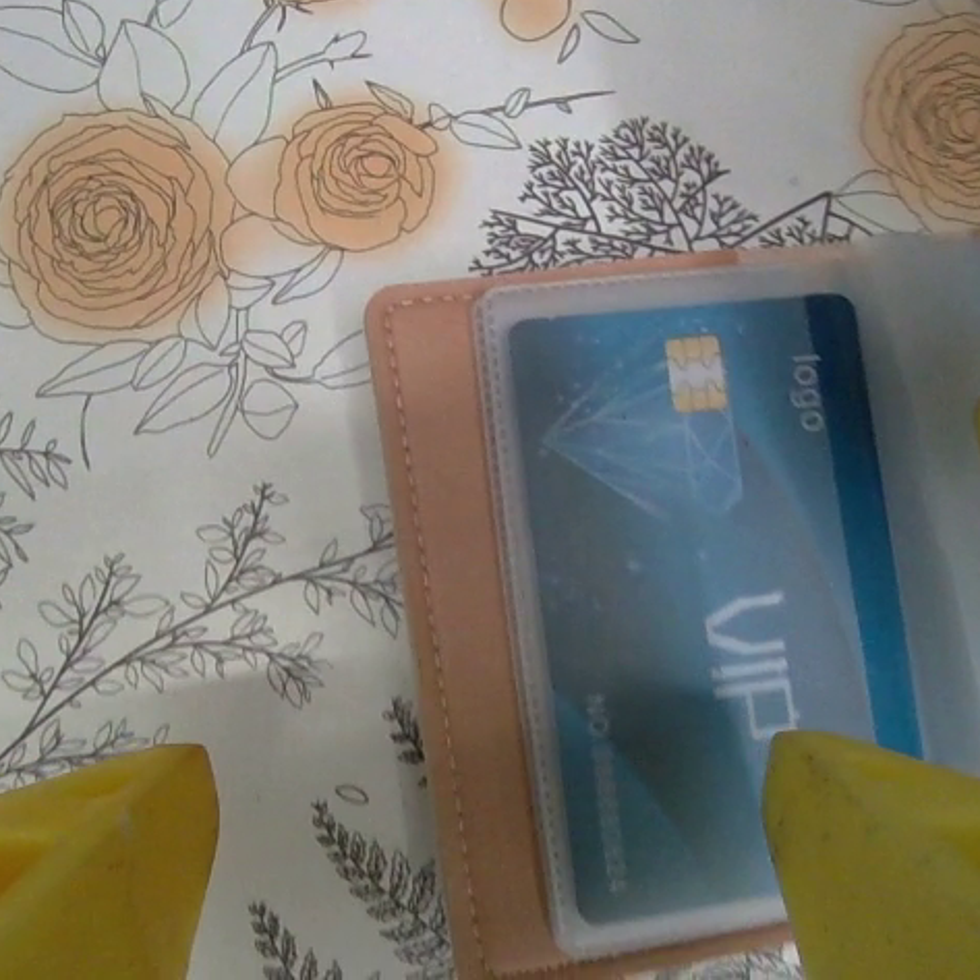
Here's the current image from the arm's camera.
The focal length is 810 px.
- How far forward, along the gripper's axis, is the tan wallet at x=419, y=326 from the tips of the jaws?
- 0.056 m or so.
- Give me the in-plane correction for aiming the gripper at the flowered table cloth at x=106, y=214.
- 0.064 m left and 0.054 m up, roughly.
- Are my fingertips within 0.03 m of the thin blue credit card at x=719, y=597? Return a boolean.
- False
